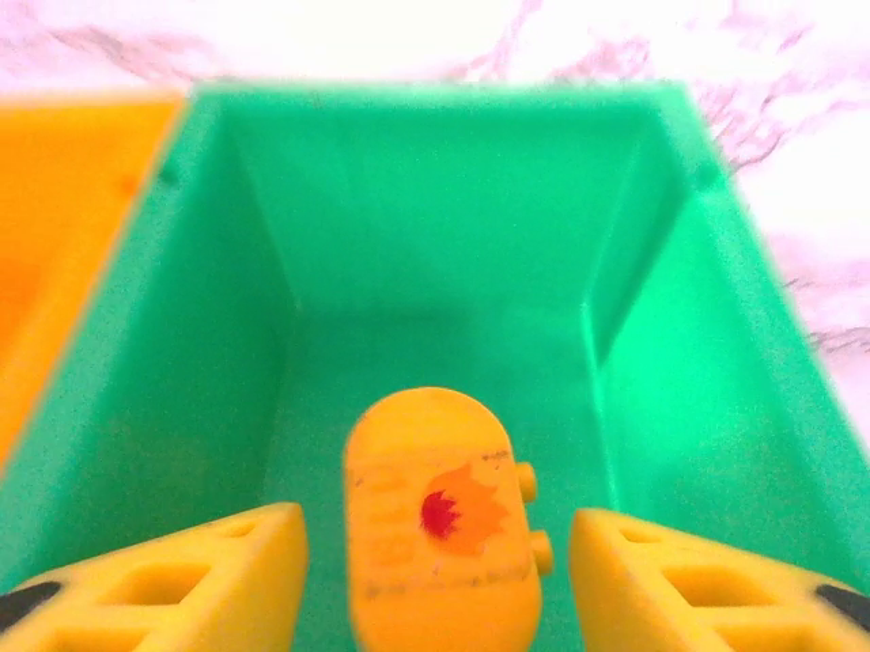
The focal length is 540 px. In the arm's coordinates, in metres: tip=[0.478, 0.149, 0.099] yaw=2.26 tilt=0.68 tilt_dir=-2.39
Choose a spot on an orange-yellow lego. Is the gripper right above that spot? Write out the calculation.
Orange-yellow lego: pixel (445, 557)
Where the gripper would land: (438, 536)
Offset right in the image: about 0.001 m
Offset up in the image: about -0.003 m
Image right, in the arm's axes = (cos(yaw), sin(yaw)) = (cos(2.26), sin(2.26)) = (-0.636, 0.772)
Image up, in the arm's axes = (-sin(yaw), cos(yaw)) = (-0.772, -0.636)
Move = offset right * image right + offset up * image up = 0.001 * (-0.636, 0.772) + (-0.003) * (-0.772, -0.636) = (0.002, 0.003) m
Goal = tip + move = (0.478, 0.149) + (0.002, 0.003) = (0.480, 0.152) m
Length of the move = sqrt(0.002^2 + 0.003^2) = 0.004 m
Lined up (within 0.02 m)? 0.004 < 0.02, so yes
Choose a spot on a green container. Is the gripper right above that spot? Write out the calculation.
Green container: pixel (294, 315)
Where the gripper would land: (438, 536)
Offset right in the image: about -0.054 m
Offset up in the image: about 0.062 m
Image right, in the arm's axes = (cos(yaw), sin(yaw)) = (cos(2.26), sin(2.26)) = (-0.636, 0.772)
Image up, in the arm's axes = (-sin(yaw), cos(yaw)) = (-0.772, -0.636)
Move = offset right * image right + offset up * image up = -0.054 * (-0.636, 0.772) + 0.062 * (-0.772, -0.636) = (-0.014, -0.081) m
Goal = tip + move = (0.478, 0.149) + (-0.014, -0.081) = (0.464, 0.068) m
Length of the move = sqrt((-0.014)^2 + (-0.081)^2) = 0.082 m
Lined up (within 0.02 m)? 0.082 >= 0.02, so no
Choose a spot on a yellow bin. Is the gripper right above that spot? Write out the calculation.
Yellow bin: pixel (74, 159)
Where the gripper would land: (438, 536)
Offset right in the image: about -0.099 m
Offset up in the image: about 0.091 m
Image right, in the arm's axes = (cos(yaw), sin(yaw)) = (cos(2.26), sin(2.26)) = (-0.636, 0.772)
Image up, in the arm's axes = (-sin(yaw), cos(yaw)) = (-0.772, -0.636)
Move = offset right * image right + offset up * image up = -0.099 * (-0.636, 0.772) + 0.091 * (-0.772, -0.636) = (-0.007, -0.134) m
Goal = tip + move = (0.478, 0.149) + (-0.007, -0.134) = (0.471, 0.015) m
Length of the move = sqrt((-0.007)^2 + (-0.134)^2) = 0.134 m
Lined up (within 0.02 m)? 0.134 >= 0.02, so no
